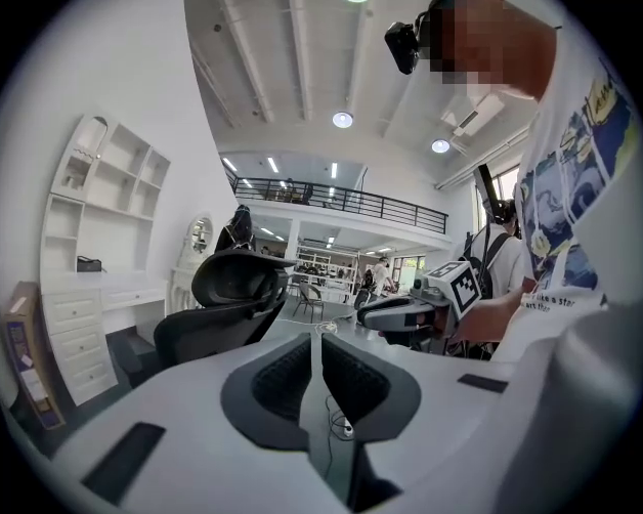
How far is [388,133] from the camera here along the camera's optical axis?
4.403 meters

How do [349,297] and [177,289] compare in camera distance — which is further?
[349,297]

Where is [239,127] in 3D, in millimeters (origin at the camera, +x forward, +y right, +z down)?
(4695, -3327, -5268)

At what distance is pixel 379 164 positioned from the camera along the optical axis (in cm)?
492.0

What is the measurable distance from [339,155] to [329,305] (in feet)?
16.586

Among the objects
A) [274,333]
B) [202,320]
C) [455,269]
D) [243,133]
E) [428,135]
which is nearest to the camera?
[455,269]

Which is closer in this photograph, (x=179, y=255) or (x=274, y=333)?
(x=179, y=255)

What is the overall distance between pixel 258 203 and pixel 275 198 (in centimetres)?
63.5

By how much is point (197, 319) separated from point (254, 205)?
5.133 m

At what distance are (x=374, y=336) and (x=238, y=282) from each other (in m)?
2.645

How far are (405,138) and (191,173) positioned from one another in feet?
21.034

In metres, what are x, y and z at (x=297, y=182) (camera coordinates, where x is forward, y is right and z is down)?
(4.898, -0.812, -2.524)

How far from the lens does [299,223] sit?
4.585 metres

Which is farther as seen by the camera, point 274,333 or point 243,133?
point 243,133

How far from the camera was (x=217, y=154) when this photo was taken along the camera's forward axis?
186.3 centimetres

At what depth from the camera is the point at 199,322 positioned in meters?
0.265

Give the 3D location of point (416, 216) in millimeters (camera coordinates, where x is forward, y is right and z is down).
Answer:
(4697, 3226, -1379)

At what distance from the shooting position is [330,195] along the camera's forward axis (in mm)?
4967

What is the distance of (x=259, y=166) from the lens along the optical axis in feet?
18.834

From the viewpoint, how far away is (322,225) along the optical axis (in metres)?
4.809

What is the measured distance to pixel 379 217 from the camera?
4.611 meters

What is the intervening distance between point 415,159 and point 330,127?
3.417 m

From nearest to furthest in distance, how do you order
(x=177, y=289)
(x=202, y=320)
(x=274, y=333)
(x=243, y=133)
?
(x=202, y=320)
(x=177, y=289)
(x=274, y=333)
(x=243, y=133)
